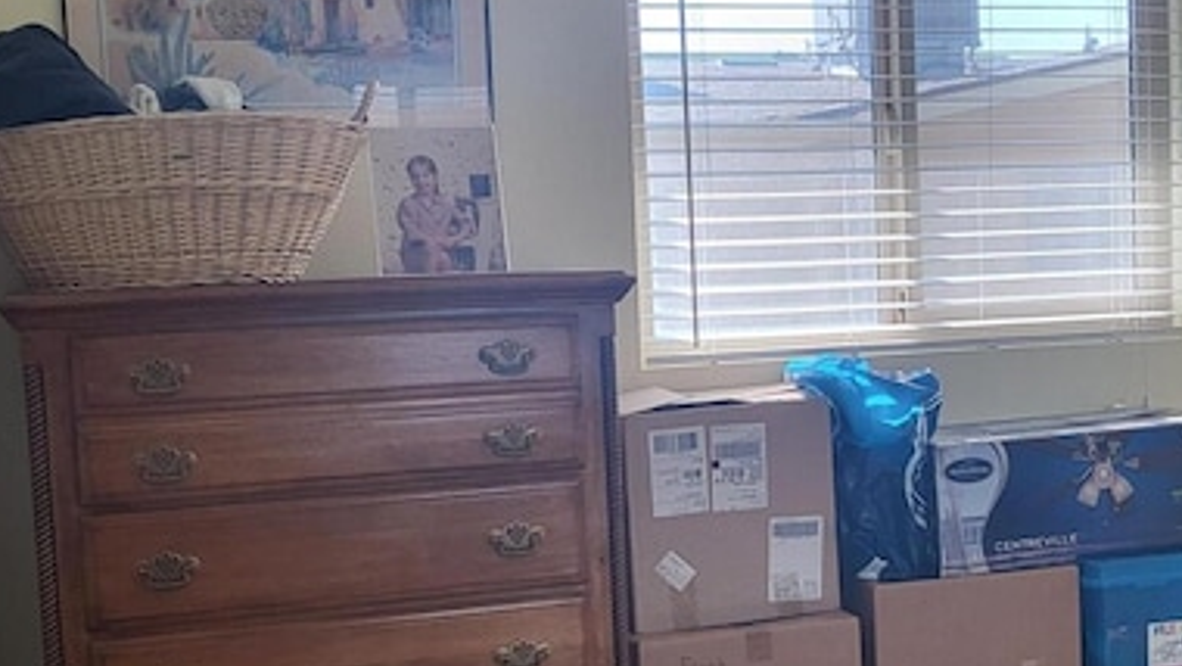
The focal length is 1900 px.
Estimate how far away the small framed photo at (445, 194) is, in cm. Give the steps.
Edge pixels: (437, 118), (436, 276)
Physical size ≈ 28.4 cm
Size in pixels = √((437 - 436)² + (276 - 118)²) = 158 px
Depth = focal length · physical size / size in pixels = 1900 · 28.4 / 158 = 341.5 cm
